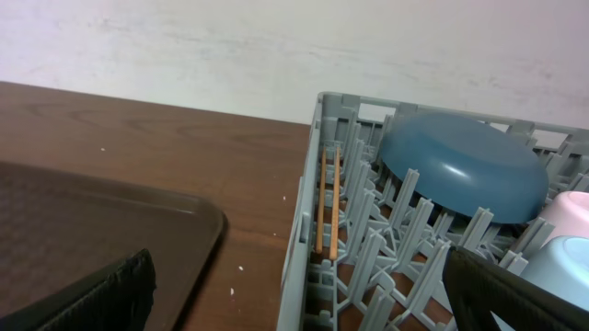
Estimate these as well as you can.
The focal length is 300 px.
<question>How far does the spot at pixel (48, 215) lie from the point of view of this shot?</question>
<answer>32.3 centimetres</answer>
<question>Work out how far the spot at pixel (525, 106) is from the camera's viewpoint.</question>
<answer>54.2 centimetres</answer>
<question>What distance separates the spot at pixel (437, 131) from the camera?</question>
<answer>35.1 centimetres</answer>
